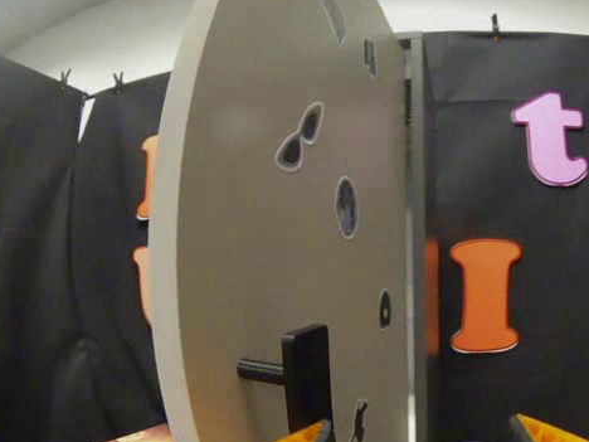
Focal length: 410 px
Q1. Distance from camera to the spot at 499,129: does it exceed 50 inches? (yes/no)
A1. no

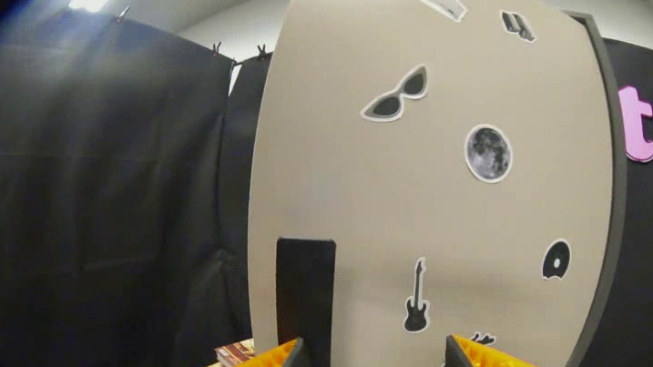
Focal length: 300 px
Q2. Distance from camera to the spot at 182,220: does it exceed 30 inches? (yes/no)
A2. yes

